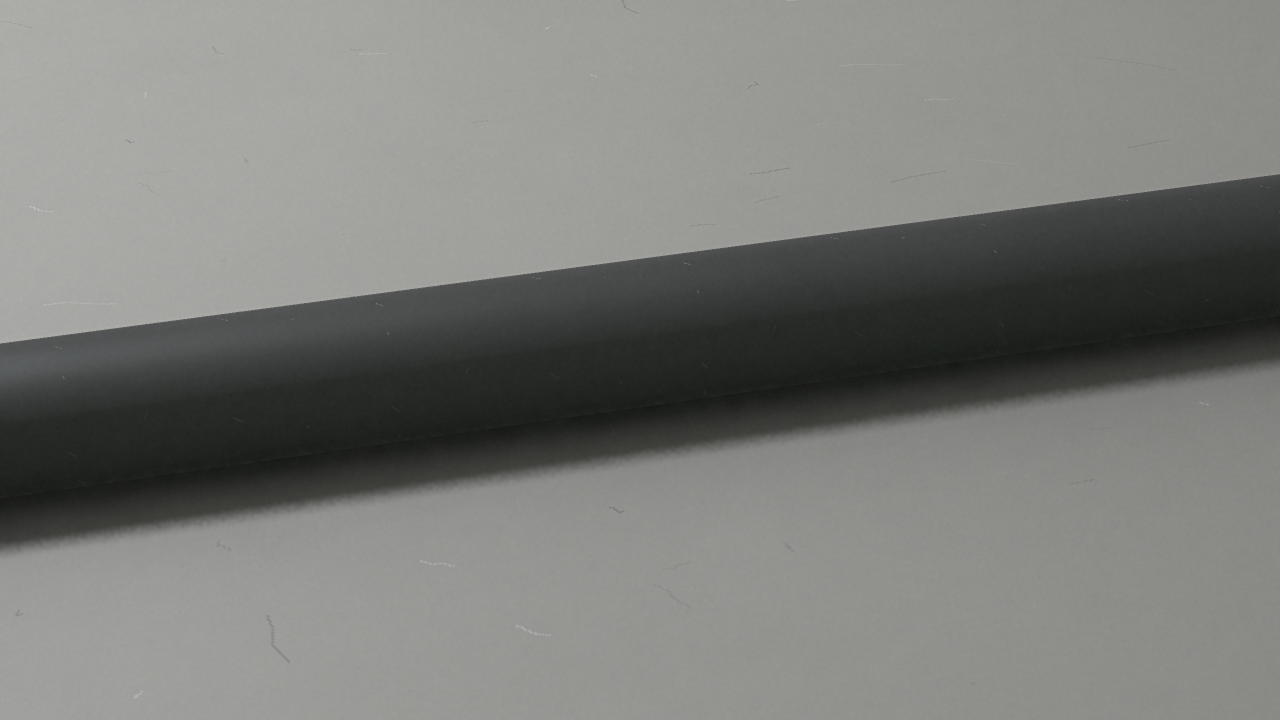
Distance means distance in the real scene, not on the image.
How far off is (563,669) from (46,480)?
0.094 metres

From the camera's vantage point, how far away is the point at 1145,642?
14.52 inches

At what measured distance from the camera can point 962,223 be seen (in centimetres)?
43.4

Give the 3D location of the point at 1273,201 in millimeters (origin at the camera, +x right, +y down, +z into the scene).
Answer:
(108, -27, 440)

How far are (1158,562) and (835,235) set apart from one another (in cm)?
8.2

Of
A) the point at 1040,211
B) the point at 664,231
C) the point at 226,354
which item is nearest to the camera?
the point at 226,354

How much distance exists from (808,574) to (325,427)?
8.2cm

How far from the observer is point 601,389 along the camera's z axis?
420 mm

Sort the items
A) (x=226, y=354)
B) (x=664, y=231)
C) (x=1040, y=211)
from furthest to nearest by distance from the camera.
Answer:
(x=664, y=231) → (x=1040, y=211) → (x=226, y=354)

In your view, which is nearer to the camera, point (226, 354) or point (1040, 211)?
point (226, 354)

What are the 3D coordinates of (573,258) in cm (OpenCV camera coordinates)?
(-1.3, -1.9, 48.6)

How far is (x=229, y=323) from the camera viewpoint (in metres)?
0.412

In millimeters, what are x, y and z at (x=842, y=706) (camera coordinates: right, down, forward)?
(28, 48, 358)

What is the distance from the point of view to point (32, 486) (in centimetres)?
40.7

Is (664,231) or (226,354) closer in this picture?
(226,354)

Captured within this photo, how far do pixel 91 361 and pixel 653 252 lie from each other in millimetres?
123

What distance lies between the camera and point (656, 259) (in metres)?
0.427

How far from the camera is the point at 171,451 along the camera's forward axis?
1.338ft

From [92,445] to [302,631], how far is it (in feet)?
0.166

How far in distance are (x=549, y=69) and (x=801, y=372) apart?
0.540 ft

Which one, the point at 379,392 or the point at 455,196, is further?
the point at 455,196

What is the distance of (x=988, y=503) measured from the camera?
1.324ft

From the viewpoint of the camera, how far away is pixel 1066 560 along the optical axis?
0.389 metres
